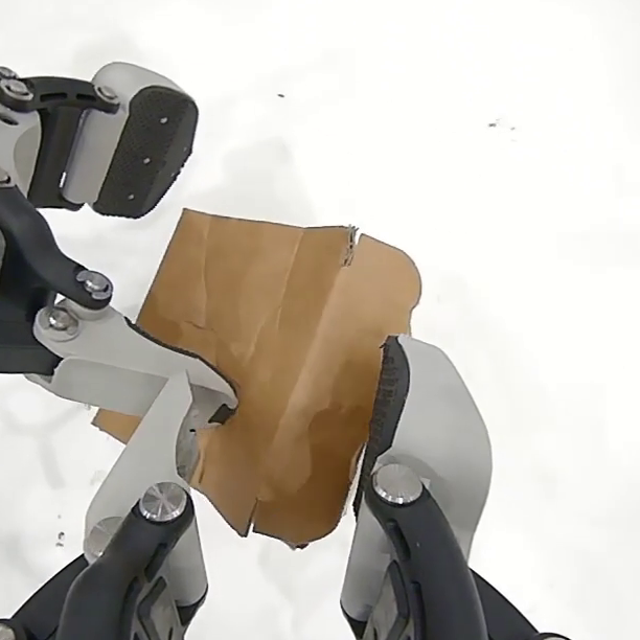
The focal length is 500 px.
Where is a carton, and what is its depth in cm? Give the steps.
Position in the image: (278, 314)
Edges: (209, 500), (309, 227)
Apparent size = √((309 - 209)² + (500 - 227)²) = 291 px
Actual size ≈ 8.4 cm
Depth = focal length × actual size / apparent size = 500 × 8.4 / 291 = 14.4 cm
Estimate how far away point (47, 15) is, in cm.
28.8
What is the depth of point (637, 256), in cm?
23.1
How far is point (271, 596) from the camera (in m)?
0.234
